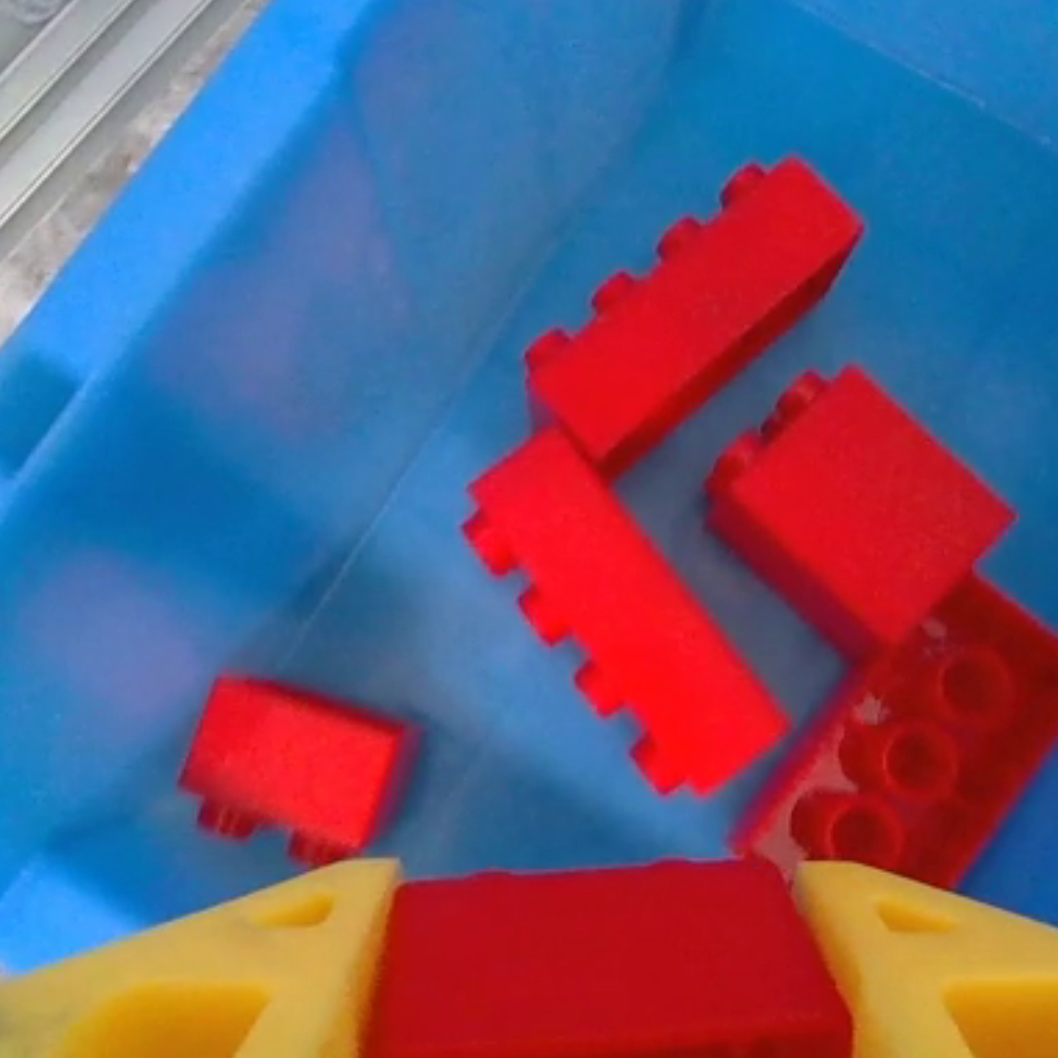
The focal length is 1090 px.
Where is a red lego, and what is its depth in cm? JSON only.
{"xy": [590, 1026], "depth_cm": 7.0}
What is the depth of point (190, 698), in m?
0.173
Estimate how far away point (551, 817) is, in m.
0.204
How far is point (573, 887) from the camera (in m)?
0.082
